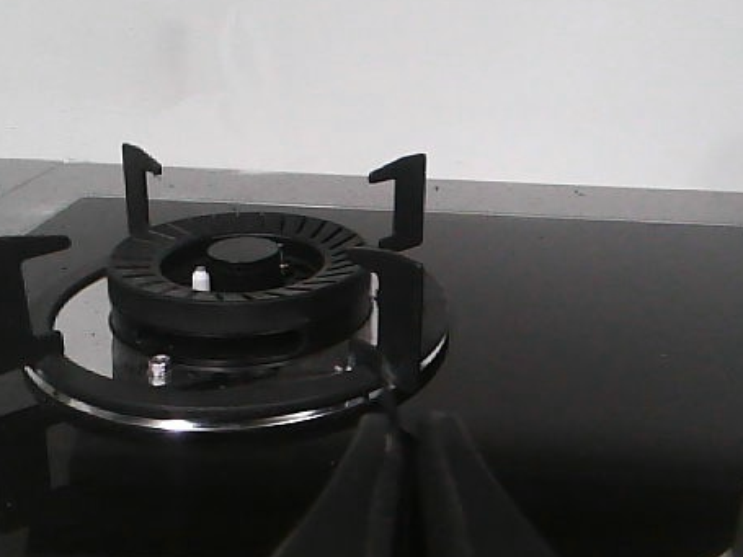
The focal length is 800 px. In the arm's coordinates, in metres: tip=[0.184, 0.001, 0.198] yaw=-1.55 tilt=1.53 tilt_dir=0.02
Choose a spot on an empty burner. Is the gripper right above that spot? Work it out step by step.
Empty burner: pixel (222, 303)
Spot straight below the gripper: below the image
Offset right in the image: about -0.063 m
Offset up in the image: about 0.171 m
Image right, in the arm's axes = (cos(yaw), sin(yaw)) = (cos(-1.55), sin(-1.55)) = (0.021, -1.000)
Image up, in the arm's axes = (-sin(yaw), cos(yaw)) = (1.000, 0.021)
Move = offset right * image right + offset up * image up = -0.063 * (0.021, -1.000) + 0.171 * (1.000, 0.021) = (0.170, 0.067) m
New position = tip + move = (0.184, 0.001) + (0.170, 0.067) = (0.354, 0.068) m
Length of the move = sqrt(0.170^2 + 0.067^2) = 0.183 m
Lined up (within 0.02 m)? 0.183 >= 0.02, so no
